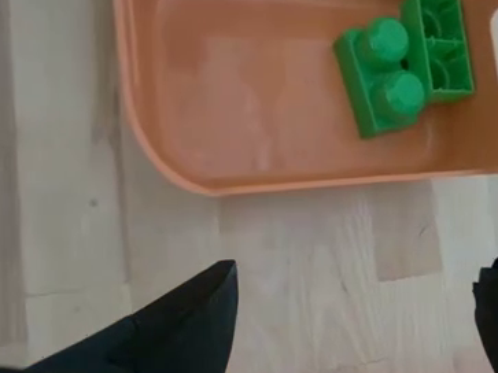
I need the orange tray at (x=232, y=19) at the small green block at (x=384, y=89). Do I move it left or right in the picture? Right
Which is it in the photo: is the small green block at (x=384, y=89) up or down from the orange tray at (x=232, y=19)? Down
